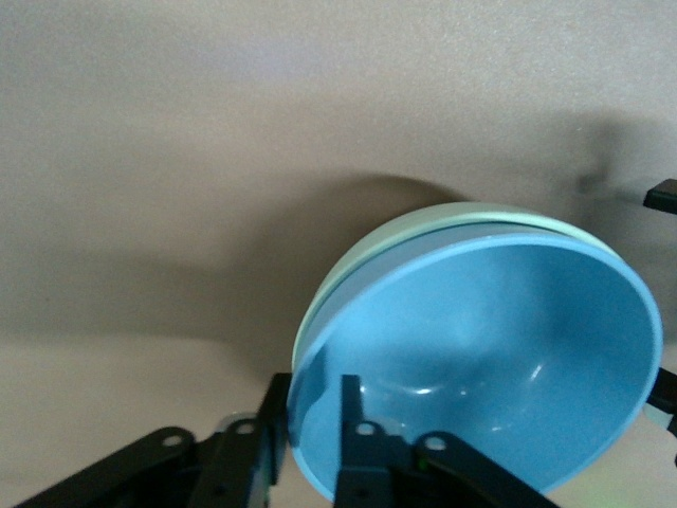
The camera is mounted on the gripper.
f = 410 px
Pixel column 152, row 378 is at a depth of 20.8 cm.
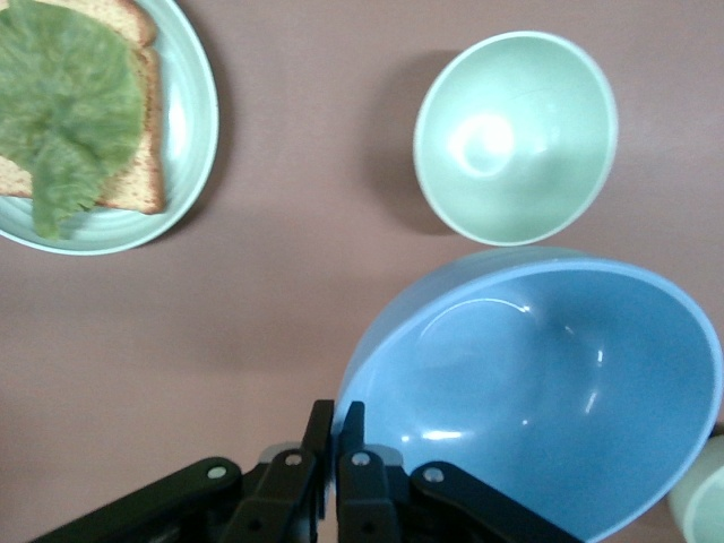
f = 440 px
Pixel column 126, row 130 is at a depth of 28.4 cm.
